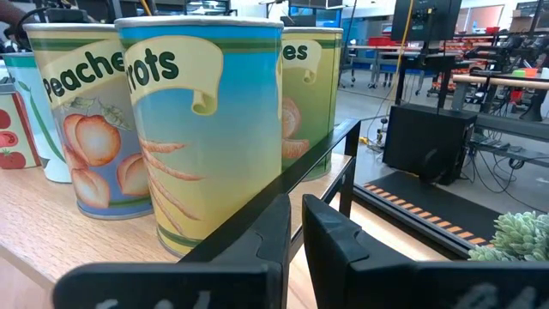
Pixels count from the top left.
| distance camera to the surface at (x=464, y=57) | 280.7 cm |
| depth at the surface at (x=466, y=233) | 177.7 cm |
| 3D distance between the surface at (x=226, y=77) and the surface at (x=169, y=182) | 5.4 cm |
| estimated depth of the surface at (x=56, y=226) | 15.4 cm |
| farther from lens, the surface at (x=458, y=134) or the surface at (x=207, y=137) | the surface at (x=458, y=134) |
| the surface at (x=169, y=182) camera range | 12.6 cm |
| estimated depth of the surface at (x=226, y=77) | 11.2 cm |
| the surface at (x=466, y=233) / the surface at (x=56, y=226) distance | 217.2 cm |
